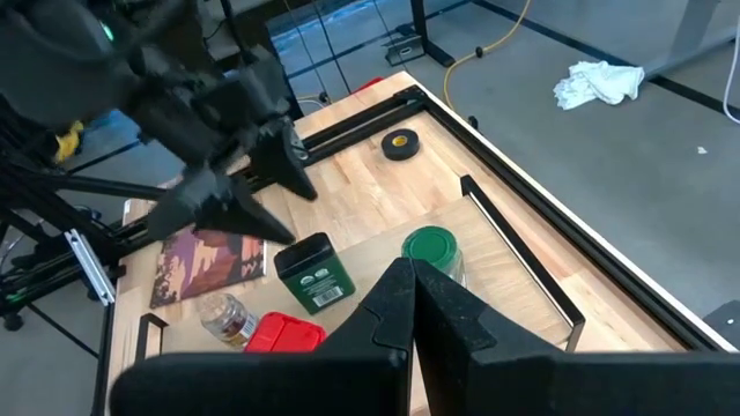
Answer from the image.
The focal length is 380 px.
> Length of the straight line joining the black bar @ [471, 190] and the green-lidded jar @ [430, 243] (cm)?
17.5 centimetres
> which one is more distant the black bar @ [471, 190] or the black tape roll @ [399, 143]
The black tape roll
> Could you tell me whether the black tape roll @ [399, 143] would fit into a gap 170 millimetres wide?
Yes
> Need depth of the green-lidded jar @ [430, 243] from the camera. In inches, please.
11.8 inches
